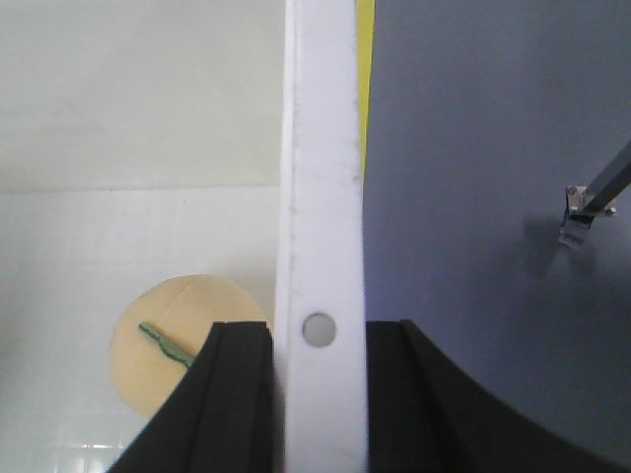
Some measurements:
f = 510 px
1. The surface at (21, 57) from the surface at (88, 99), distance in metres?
0.081m
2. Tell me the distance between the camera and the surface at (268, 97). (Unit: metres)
0.367m
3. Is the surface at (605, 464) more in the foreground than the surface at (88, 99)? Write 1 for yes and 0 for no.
1
